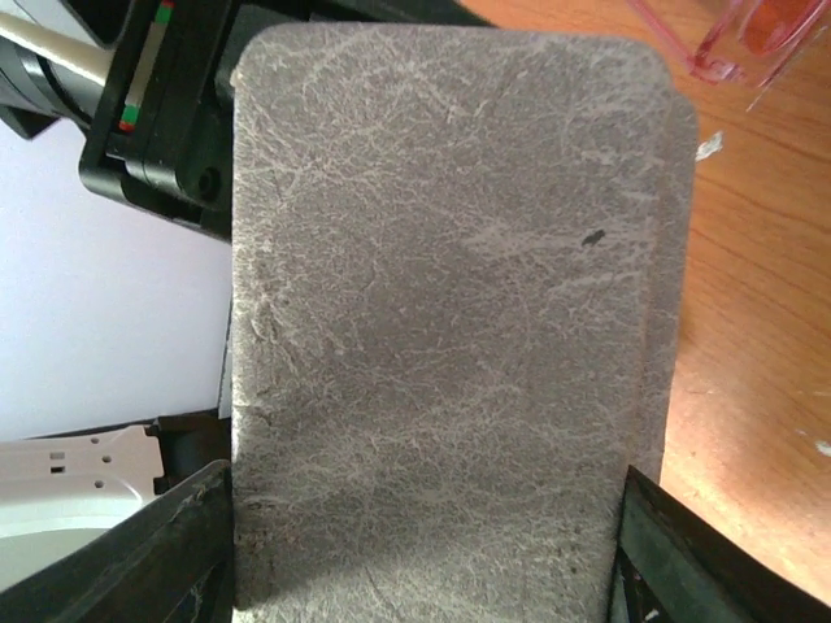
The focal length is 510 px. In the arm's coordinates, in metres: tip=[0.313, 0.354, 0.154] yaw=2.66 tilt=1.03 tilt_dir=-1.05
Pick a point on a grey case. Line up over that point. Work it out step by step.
Grey case: pixel (462, 197)
Where the gripper would land: (757, 397)
Offset right in the image ≈ 0.022 m, ignoring height (the point only appears left of the landing spot because of the viewpoint)
Offset up in the image ≈ 0.049 m
Image right, in the arm's axes = (cos(yaw), sin(yaw)) = (cos(2.66), sin(2.66)) = (-0.886, 0.463)
Image up, in the arm's axes = (-sin(yaw), cos(yaw)) = (-0.463, -0.886)
Move = offset right × image right + offset up × image up = 0.022 × (-0.886, 0.463) + 0.049 × (-0.463, -0.886) = (-0.042, -0.033) m
Goal = tip + move = (0.313, 0.354) + (-0.042, -0.033) = (0.271, 0.321) m
Distance to move = √((-0.042)² + (-0.033)²) = 0.053 m
Already lined up (within 0.02 m)? 0.053 ≥ 0.02, so no
